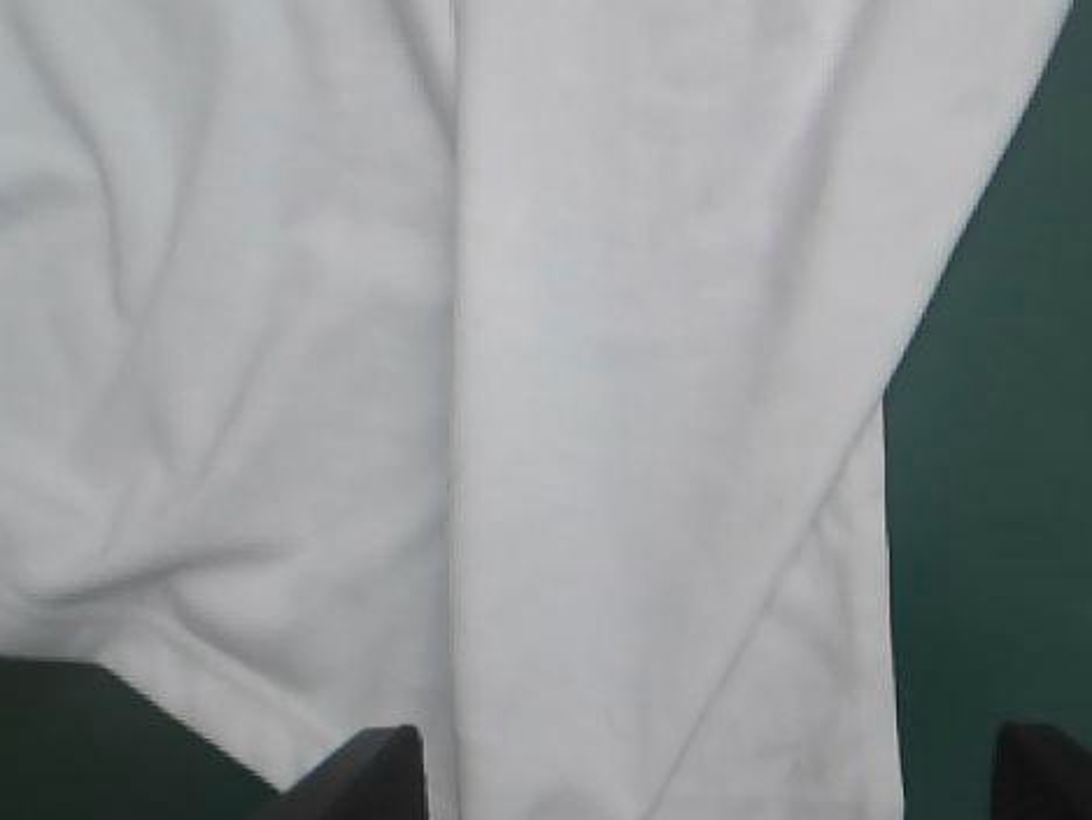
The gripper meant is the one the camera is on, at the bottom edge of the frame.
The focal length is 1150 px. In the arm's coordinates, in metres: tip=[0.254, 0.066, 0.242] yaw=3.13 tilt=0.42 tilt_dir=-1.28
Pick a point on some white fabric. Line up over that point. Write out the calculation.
White fabric: at (422, 355)
Where the gripper would land: (776, 662)
Offset right in the image ~ -0.092 m
Offset up in the image ~ 0.076 m
Image right, in the arm's axes = (cos(yaw), sin(yaw)) = (cos(3.13), sin(3.13)) = (-1.000, 0.012)
Image up, in the arm's axes = (-sin(yaw), cos(yaw)) = (-0.012, -1.000)
Move = offset right * image right + offset up * image up = -0.092 * (-1.000, 0.012) + 0.076 * (-0.012, -1.000) = (0.091, -0.077) m
New position = tip + move = (0.254, 0.066) + (0.091, -0.077) = (0.345, -0.011) m
Distance to move = sqrt(0.091**2 + (-0.077)**2) = 0.119 m
Already lined up (within 0.02 m)? 0.119 >= 0.02, so no
